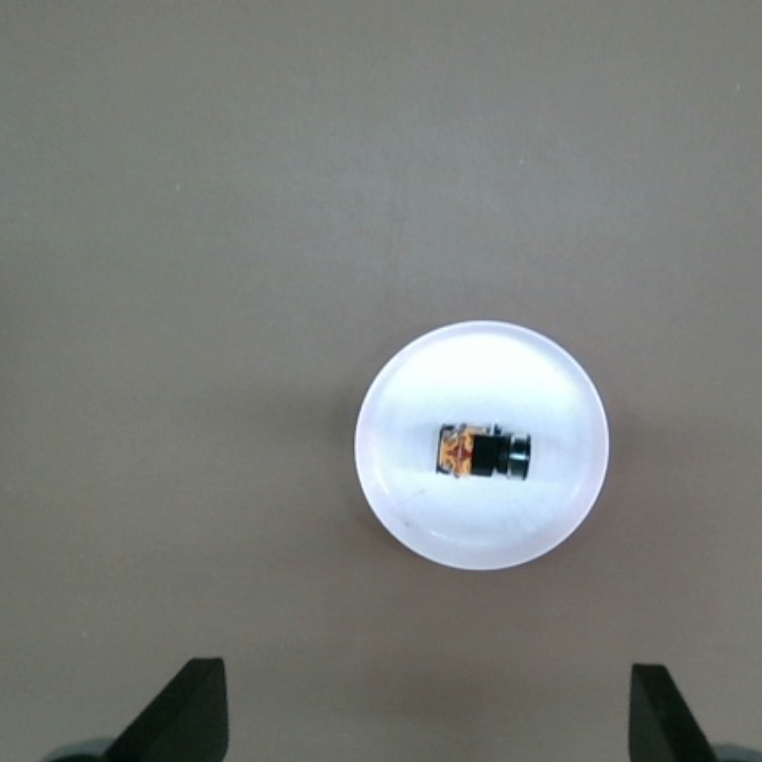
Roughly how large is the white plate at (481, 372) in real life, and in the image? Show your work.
Real size ≈ 18.4 cm
Edges: (355, 445), (607, 445)
Size in pixels = 607 - 355 = 252 px
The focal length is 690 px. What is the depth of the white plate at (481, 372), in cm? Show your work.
Depth = focal length × real size / size in pixels = 690 × 18.4 / 252 = 50.4 cm
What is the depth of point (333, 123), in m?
0.475
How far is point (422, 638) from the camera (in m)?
0.541
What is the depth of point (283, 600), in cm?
53.3
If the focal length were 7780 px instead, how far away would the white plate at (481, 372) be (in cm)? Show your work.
Depth = focal length × real size / size in pixels = 7780 × 18.4 / 252 = 568.1 cm
